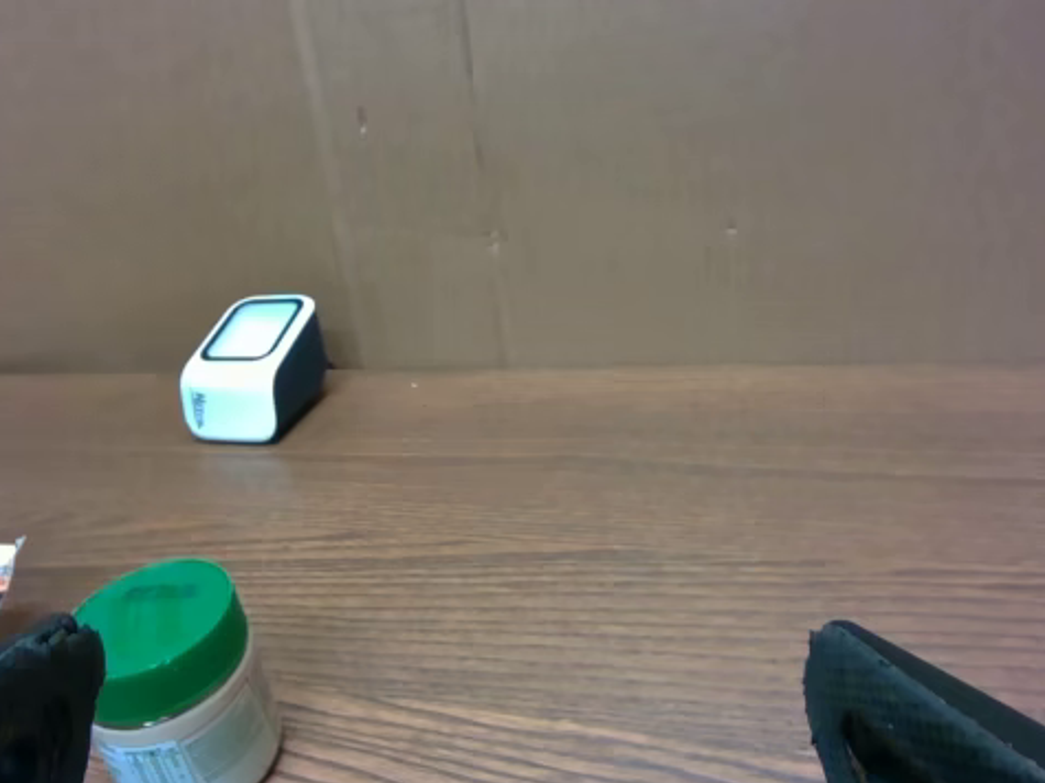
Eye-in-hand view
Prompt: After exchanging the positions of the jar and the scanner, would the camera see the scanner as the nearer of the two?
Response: Yes.

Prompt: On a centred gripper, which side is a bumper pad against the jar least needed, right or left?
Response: Right.

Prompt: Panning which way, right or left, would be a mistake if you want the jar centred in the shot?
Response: Right.

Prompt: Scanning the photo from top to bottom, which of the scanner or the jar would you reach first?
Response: The scanner.

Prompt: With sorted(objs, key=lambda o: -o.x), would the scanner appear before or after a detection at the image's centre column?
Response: After.

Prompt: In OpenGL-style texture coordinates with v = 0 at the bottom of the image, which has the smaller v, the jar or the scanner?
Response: The jar.

